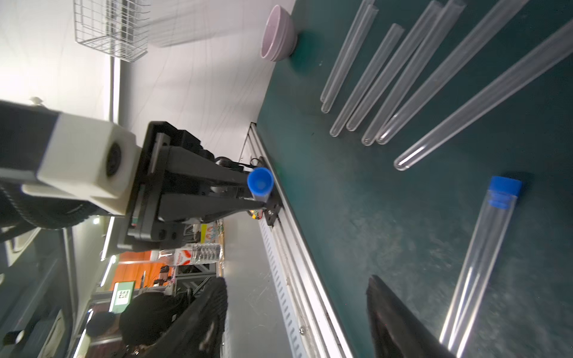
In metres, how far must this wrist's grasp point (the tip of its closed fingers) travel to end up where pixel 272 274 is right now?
0.357

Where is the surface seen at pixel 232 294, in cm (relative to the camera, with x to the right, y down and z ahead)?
(-18.5, 34.2, 61.5)

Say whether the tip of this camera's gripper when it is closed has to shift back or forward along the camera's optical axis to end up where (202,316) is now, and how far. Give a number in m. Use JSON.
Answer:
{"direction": "back", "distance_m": 0.017}

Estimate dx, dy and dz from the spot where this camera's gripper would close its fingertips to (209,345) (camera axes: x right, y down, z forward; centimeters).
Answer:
(-3.6, 1.8, -0.9)

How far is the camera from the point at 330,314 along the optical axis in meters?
0.270

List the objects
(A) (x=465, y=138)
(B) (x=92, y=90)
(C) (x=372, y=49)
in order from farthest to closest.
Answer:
(B) (x=92, y=90), (C) (x=372, y=49), (A) (x=465, y=138)

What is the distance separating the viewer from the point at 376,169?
249 mm

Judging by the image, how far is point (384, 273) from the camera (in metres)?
0.219

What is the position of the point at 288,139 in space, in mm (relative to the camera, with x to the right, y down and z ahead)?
(-9, -75, 462)

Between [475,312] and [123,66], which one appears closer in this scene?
[475,312]

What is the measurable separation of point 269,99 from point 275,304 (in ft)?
1.636

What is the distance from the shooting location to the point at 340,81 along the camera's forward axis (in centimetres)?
33.4

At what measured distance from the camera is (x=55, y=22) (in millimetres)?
459

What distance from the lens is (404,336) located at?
6.4 centimetres

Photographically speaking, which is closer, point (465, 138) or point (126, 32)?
point (465, 138)

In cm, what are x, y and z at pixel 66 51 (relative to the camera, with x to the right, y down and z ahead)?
(-54.9, -27.8, 48.7)

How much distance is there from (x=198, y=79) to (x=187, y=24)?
0.129 m

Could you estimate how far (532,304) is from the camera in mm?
131

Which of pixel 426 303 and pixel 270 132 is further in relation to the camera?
pixel 270 132

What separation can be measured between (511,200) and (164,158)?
0.258m

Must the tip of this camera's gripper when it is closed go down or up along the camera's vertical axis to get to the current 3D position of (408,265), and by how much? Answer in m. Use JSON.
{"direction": "down", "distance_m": 0.034}

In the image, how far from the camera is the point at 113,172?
0.329ft

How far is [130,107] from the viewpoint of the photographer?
0.596 m

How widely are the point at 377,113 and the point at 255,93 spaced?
0.513 meters

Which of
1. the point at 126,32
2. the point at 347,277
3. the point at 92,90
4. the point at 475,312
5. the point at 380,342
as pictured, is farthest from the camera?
the point at 92,90

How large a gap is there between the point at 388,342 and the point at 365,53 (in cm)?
32.3

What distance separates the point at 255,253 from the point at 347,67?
0.439 metres
